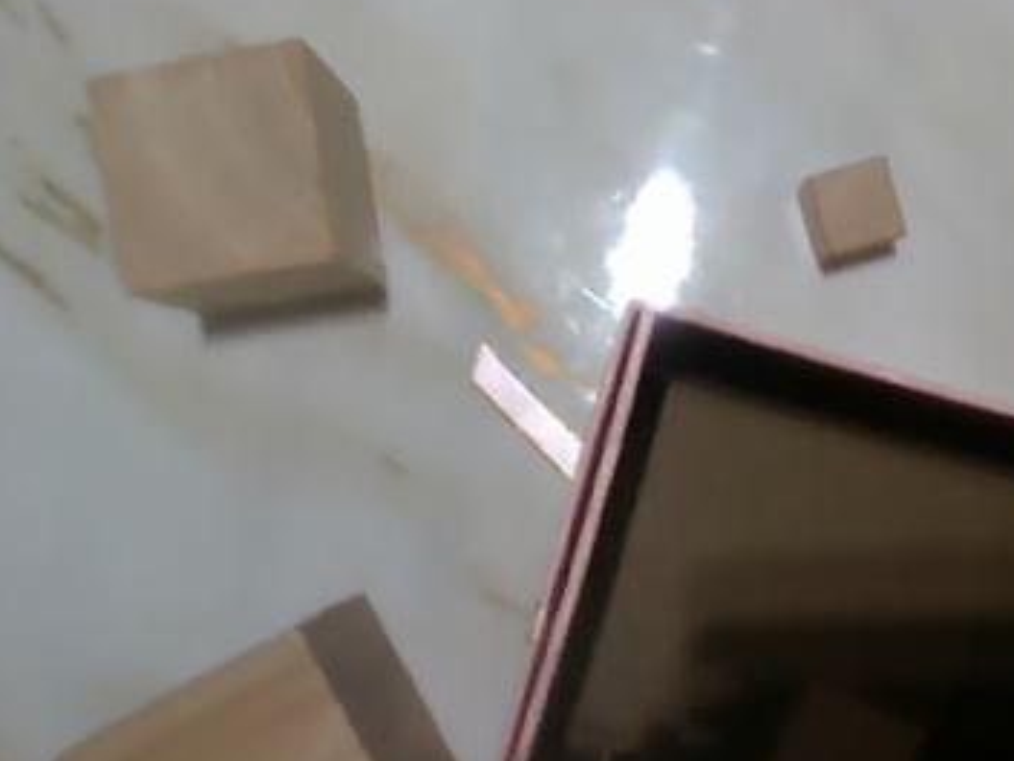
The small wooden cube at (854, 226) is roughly 2.1 centimeters across.
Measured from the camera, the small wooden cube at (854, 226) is 30.8 centimeters away.
